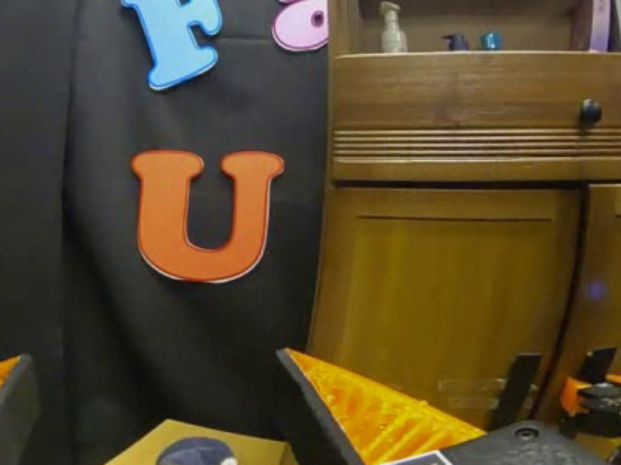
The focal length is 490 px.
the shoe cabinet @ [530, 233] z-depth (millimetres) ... 432
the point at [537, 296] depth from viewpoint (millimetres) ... 438
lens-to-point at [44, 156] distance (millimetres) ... 769
